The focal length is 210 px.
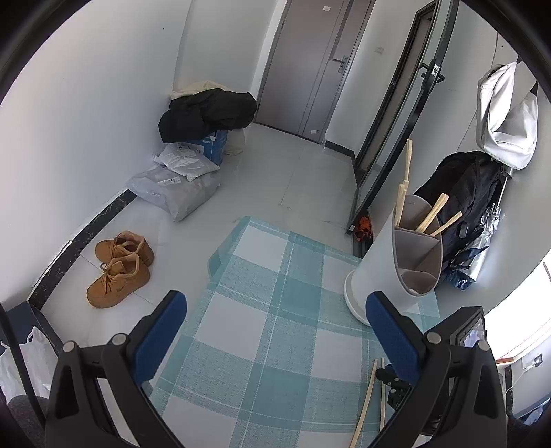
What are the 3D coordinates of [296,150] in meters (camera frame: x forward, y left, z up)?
(1.857, -0.194, 0.780)

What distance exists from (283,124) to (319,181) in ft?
3.62

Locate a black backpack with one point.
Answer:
(461,206)

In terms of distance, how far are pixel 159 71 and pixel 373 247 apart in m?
1.08

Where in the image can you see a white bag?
(506, 116)

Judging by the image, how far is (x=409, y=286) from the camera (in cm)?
22.7

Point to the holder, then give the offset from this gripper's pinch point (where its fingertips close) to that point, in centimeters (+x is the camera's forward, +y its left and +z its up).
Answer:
(378, 269), offset (11.0, -12.9, -0.8)

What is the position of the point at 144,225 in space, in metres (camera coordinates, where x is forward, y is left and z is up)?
(0.806, 0.577, 0.043)

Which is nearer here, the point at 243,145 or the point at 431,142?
the point at 431,142

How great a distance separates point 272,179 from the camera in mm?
1349

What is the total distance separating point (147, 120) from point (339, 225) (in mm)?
1164

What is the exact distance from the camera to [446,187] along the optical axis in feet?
1.40

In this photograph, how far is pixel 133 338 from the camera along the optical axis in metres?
0.06

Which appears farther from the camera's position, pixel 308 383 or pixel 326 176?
pixel 326 176

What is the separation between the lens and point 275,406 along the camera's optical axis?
177 millimetres

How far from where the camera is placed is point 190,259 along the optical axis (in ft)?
2.52

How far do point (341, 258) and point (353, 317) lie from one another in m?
0.12

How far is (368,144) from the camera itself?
1844 mm

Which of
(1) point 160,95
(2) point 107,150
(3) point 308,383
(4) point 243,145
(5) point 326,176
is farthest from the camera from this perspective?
(5) point 326,176

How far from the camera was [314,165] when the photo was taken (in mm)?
1720

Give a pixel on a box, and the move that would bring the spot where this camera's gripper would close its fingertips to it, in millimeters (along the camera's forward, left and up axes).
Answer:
[216,148], offset (971, 332, 525)
